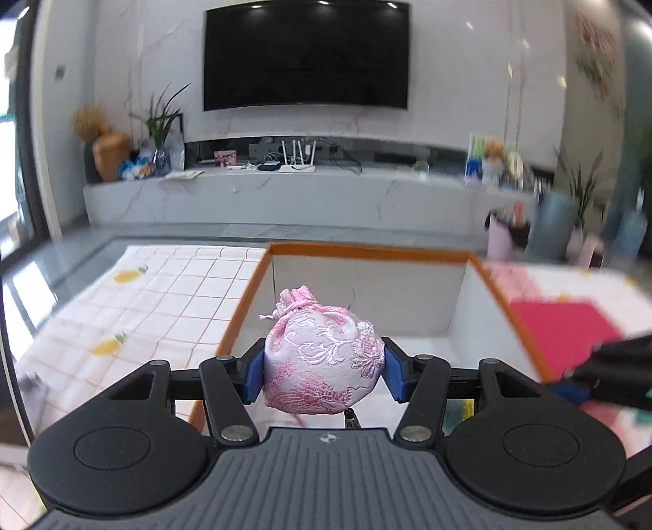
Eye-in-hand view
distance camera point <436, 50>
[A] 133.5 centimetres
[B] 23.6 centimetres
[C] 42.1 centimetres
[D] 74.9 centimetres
A
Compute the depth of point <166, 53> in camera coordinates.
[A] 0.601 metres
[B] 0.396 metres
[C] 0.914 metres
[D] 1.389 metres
D
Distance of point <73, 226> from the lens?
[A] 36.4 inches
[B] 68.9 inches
B
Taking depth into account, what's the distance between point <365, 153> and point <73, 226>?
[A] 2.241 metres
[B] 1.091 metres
A
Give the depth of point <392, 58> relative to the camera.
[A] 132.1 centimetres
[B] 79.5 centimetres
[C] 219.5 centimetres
A
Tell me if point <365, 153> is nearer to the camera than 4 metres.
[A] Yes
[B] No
A
